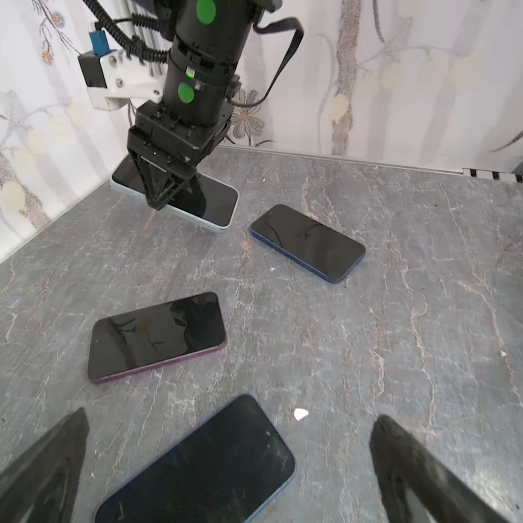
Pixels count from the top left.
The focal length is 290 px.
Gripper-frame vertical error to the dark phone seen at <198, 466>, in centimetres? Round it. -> 16 centimeters down
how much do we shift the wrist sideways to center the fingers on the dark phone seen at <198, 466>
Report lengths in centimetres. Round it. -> 2 centimeters left
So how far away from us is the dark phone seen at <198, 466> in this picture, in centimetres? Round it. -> Approximately 23 centimeters
